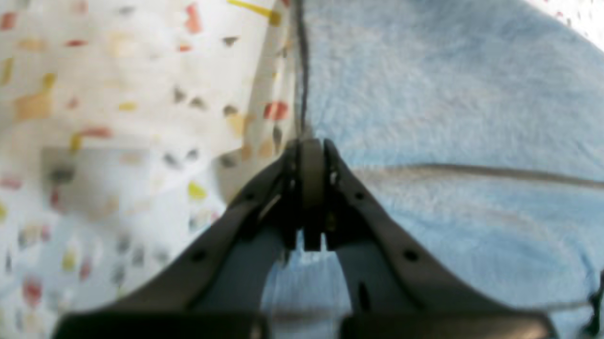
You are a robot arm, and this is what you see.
Tell me the distance between point [548, 275] and point [180, 54]. Give it in centimetres. Spell it out. -> Thirty-one centimetres
Based on this photo, what's the distance between point [451, 30] and point [433, 193], in centimetres? Spell it out. -> Ten centimetres
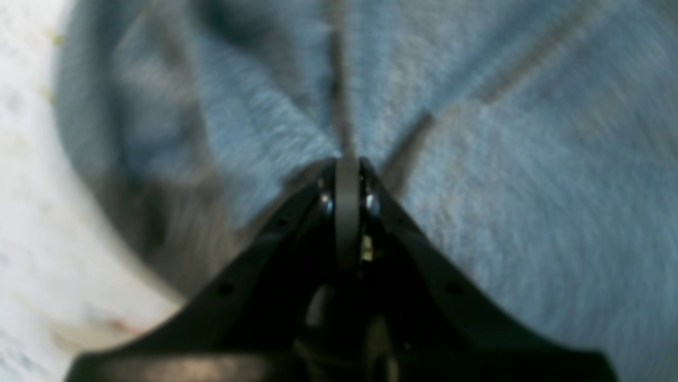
Tell me the distance between point [564, 38] and point [50, 277]. Give it in centimetres. Spell it out. -> Twenty-three centimetres
Based on this photo, what's the distance between point [504, 114] and point [412, 165], in centimetres? Spell it out. -> Five centimetres
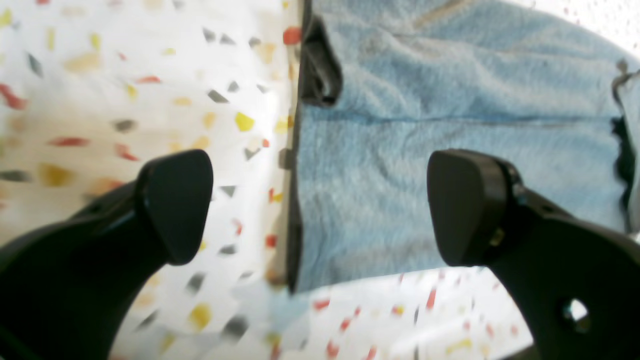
Tell me the distance between point [201, 101] and point [366, 120]. Give it in centimetres. Spell it out. -> Eleven centimetres
Based on this photo, what's the distance between point [109, 137] and point [275, 135], in centimetres? Spell it out. -> Nine centimetres
